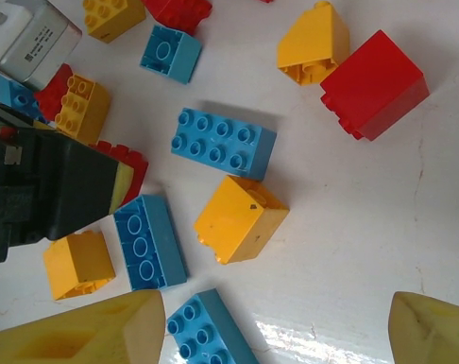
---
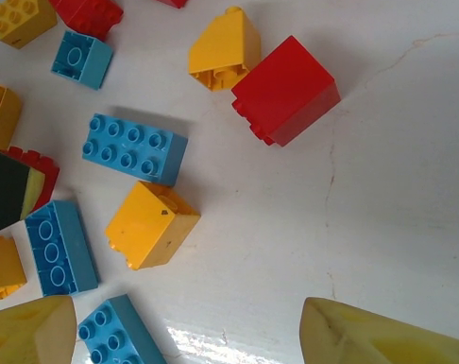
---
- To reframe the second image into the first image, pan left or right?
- Left.
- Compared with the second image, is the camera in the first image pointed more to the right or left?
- Left.
